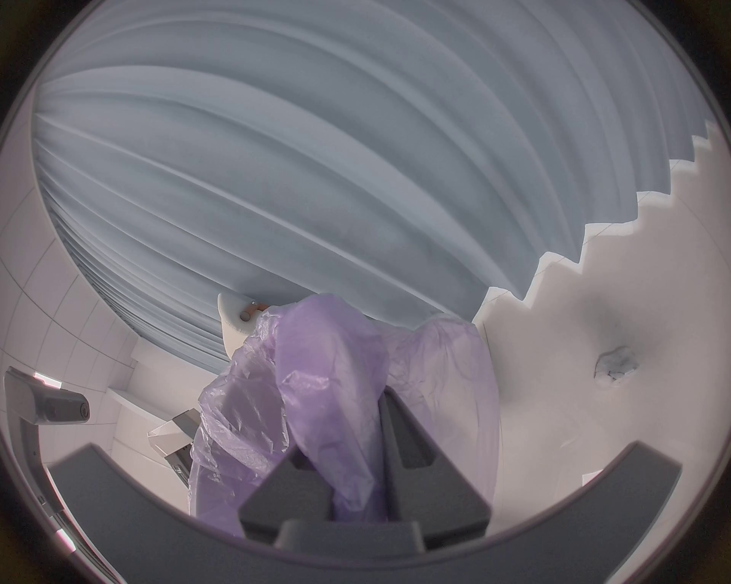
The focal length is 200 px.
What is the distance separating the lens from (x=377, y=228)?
0.45 m

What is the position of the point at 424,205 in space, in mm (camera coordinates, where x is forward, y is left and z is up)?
(330, -107, 156)

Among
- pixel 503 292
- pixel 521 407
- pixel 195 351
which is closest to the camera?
pixel 521 407

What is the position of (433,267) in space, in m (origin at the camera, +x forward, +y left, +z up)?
(0.515, -0.184, 0.068)

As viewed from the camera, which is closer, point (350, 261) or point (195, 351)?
point (350, 261)

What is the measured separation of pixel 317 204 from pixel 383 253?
18.7cm

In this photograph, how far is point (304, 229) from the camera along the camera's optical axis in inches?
15.93

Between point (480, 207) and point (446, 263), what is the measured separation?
19.3 centimetres

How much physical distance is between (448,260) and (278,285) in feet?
1.82

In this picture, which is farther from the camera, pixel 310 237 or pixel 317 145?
pixel 310 237

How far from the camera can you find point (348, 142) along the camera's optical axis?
25.9cm

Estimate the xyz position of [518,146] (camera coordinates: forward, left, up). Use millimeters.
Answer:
(229, -256, 243)

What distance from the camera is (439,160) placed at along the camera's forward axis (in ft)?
1.00

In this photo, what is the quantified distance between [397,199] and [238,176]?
348 mm

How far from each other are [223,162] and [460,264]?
651mm

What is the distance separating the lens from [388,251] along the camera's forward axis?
468 millimetres

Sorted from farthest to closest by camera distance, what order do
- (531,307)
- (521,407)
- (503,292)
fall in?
(503,292), (531,307), (521,407)

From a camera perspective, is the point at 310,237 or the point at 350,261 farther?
the point at 350,261

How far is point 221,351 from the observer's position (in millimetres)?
1267

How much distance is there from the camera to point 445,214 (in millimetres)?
331

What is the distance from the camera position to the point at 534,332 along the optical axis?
45.0 centimetres

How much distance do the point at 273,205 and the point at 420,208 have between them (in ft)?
0.98

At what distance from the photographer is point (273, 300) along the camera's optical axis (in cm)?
67.4
